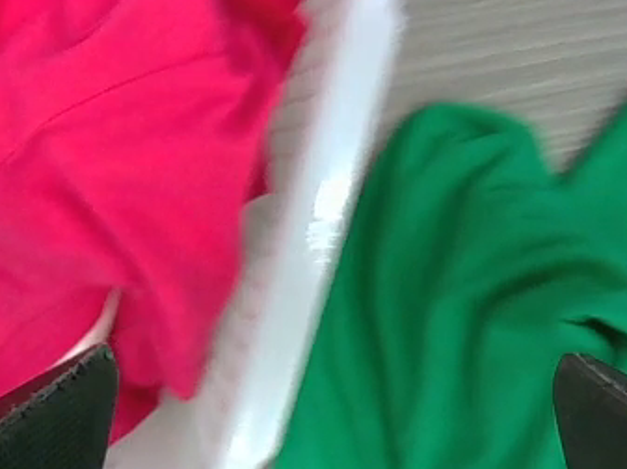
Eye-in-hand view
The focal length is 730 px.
range to the surface at (330,298) (cm) ... 31.2
the surface at (309,280) depth (from camera) (cm) ... 22.1
lens-to-surface at (458,311) distance (cm) ... 25.6
far object the surface at (123,393) vs the surface at (289,317) ... surface at (123,393)
